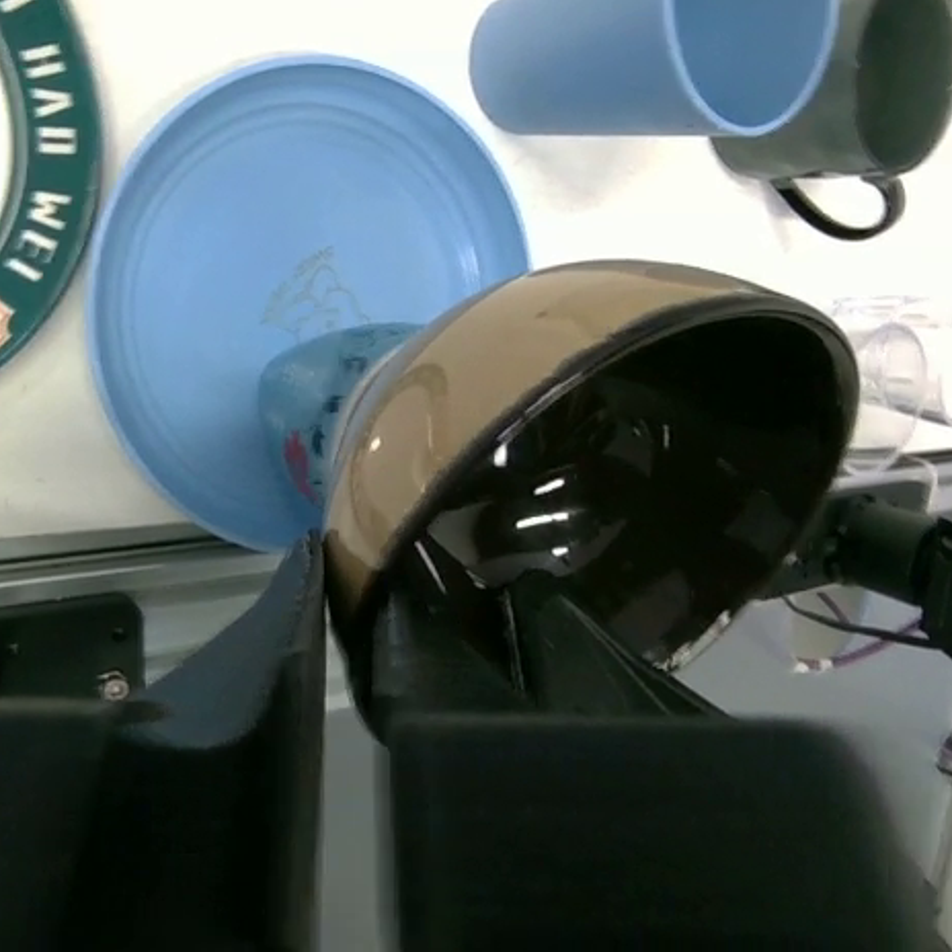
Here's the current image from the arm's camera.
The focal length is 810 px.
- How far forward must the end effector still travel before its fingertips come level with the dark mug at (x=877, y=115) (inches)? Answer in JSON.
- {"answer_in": 12.5}
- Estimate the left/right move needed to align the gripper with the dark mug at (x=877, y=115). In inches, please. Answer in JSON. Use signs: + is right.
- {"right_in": 9.8}
